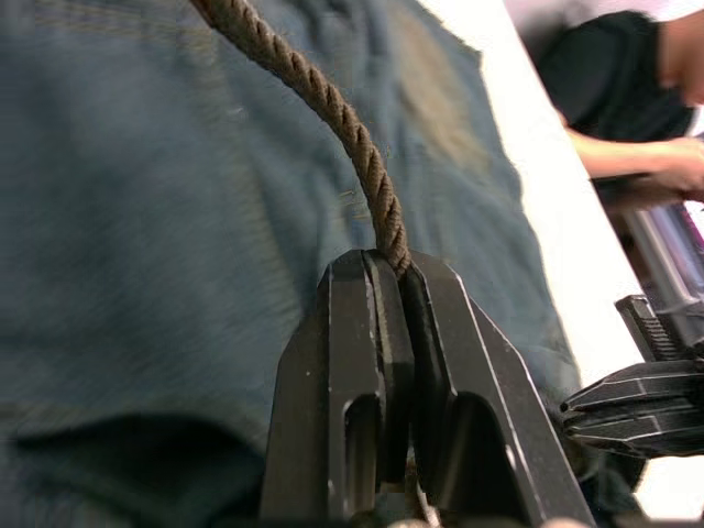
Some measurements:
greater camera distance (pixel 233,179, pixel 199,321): pixel 233,179
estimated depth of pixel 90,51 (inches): 7.0
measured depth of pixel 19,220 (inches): 5.3
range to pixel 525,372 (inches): 2.5
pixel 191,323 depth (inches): 6.1
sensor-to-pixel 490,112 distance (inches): 18.2
